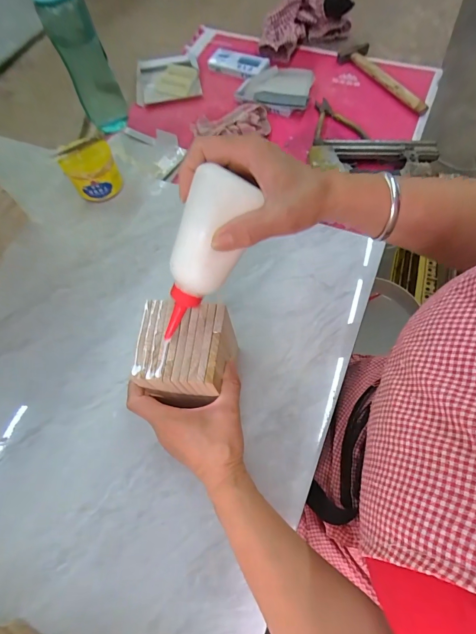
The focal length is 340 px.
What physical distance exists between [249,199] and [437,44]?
871mm

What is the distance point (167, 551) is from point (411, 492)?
282mm

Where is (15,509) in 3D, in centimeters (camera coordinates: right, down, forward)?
(-24.7, 21.7, 37.1)

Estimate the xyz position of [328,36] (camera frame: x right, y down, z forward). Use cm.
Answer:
(20.8, -62.9, 82.3)

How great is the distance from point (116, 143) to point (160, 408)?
568mm

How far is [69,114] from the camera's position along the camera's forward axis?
763mm

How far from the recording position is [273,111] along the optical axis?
705 millimetres

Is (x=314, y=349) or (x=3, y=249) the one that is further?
(x=3, y=249)

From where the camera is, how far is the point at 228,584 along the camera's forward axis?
0.318m

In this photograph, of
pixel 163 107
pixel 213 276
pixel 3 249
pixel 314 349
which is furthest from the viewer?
pixel 163 107

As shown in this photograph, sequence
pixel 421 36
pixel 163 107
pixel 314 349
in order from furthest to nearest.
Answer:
1. pixel 421 36
2. pixel 163 107
3. pixel 314 349

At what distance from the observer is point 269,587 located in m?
0.249

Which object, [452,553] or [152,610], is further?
[152,610]

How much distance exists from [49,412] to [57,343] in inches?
3.74

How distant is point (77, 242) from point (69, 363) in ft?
0.663

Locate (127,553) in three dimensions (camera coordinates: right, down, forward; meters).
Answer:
(-0.117, 0.252, 0.340)

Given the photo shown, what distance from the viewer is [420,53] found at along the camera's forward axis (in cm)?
78.0

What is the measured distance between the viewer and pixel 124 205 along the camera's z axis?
0.593 m

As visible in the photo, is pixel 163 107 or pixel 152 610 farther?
pixel 163 107

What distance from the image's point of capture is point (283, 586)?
24.6 centimetres

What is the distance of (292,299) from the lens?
477 mm

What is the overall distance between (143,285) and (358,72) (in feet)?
2.149

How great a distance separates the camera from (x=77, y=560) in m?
0.341
